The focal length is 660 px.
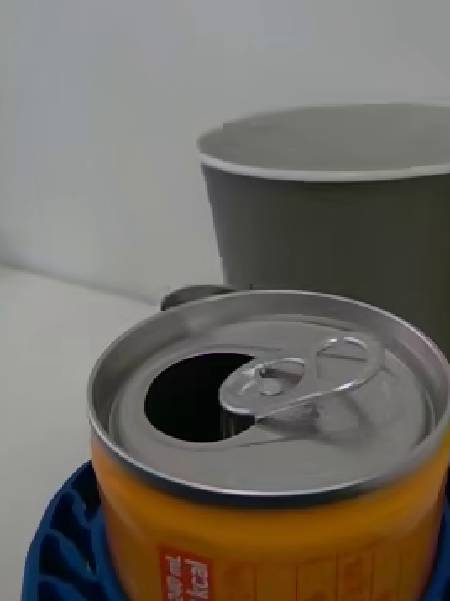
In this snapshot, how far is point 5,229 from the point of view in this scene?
2.739ft

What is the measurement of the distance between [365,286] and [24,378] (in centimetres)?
37.6

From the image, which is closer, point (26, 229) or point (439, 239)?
point (439, 239)

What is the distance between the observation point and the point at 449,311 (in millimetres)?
356

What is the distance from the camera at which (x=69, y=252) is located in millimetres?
781

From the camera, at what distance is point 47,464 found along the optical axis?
0.502 meters

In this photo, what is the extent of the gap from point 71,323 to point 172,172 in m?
0.192

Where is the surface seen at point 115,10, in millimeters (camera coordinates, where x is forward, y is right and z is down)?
(595, -103, -269)

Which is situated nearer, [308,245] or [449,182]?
[449,182]

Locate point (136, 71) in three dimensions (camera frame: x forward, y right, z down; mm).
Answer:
(608, -83, -216)

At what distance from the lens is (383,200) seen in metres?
0.310

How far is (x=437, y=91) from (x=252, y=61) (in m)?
0.160

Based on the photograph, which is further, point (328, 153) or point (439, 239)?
point (328, 153)

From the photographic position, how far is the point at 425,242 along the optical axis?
325 mm

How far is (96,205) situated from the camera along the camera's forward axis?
720mm

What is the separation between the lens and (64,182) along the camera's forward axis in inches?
28.99

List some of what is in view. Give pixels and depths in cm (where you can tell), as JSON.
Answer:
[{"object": "can", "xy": [272, 499]}, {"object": "gray bin", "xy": [363, 230], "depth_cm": 32.1}]

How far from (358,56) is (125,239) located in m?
0.343
